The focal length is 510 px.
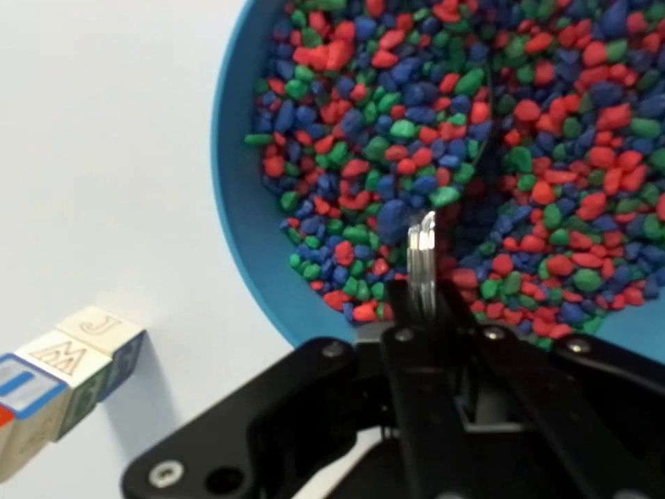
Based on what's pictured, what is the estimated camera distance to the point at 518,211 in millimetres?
184

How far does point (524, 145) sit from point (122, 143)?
0.180 metres

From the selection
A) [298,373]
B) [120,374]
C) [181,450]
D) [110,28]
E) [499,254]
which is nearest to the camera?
[181,450]

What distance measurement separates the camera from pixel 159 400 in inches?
10.70

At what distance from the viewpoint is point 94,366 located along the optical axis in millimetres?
225

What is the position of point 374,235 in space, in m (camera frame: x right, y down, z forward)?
(0.016, -0.005, 0.192)

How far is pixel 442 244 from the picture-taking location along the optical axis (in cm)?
19.0

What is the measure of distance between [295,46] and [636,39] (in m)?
0.109

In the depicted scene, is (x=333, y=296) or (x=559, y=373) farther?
(x=333, y=296)

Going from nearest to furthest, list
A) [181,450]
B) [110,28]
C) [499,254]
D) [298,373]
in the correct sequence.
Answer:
[181,450], [298,373], [499,254], [110,28]

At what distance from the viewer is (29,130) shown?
249 millimetres

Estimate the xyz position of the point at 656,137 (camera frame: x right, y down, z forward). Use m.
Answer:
(0.106, -0.037, 0.166)

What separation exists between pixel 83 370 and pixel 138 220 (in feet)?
0.244

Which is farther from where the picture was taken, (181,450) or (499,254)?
(499,254)

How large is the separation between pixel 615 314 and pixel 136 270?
0.703 feet

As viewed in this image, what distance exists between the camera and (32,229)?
0.262 meters

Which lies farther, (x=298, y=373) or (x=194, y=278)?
(x=194, y=278)

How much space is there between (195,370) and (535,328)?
0.168 m

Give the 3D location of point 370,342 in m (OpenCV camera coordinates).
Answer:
(0.010, 0.024, 0.132)

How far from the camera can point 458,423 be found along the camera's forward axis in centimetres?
8.9

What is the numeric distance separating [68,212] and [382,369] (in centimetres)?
20.4

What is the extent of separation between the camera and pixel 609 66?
164 mm

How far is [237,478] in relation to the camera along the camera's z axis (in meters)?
0.085
